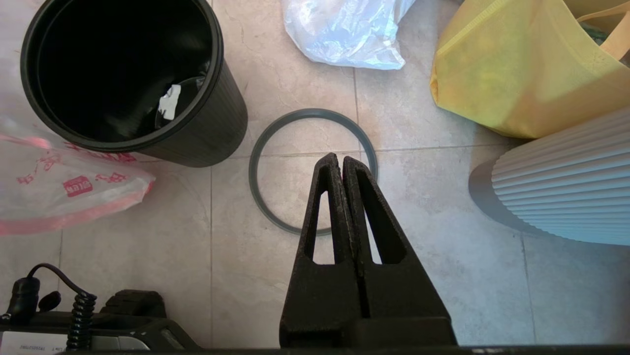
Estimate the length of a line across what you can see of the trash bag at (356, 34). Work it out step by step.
Actual size ≈ 20.8 cm
Edges: (289, 34), (395, 34)
Apparent size = 395 - 289 = 106 px
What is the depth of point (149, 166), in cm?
64.6
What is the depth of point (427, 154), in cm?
63.1
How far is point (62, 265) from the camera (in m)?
0.622
